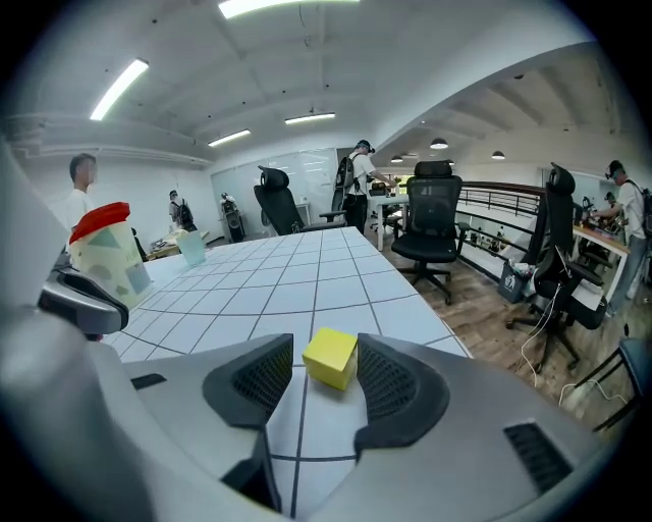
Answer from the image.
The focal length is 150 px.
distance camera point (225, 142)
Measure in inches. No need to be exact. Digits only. 152
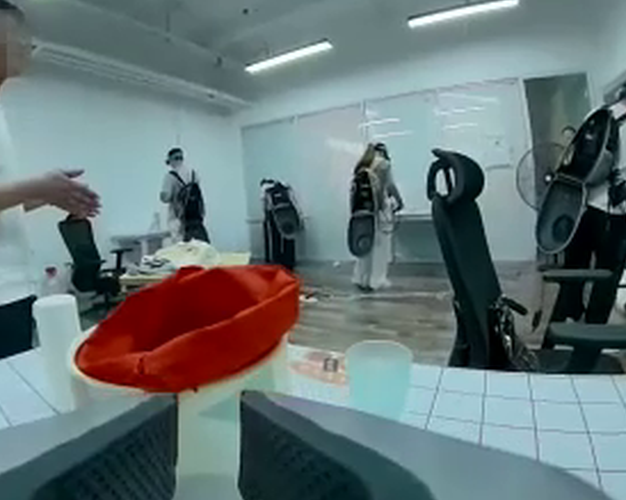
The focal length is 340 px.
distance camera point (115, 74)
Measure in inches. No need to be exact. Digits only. 132
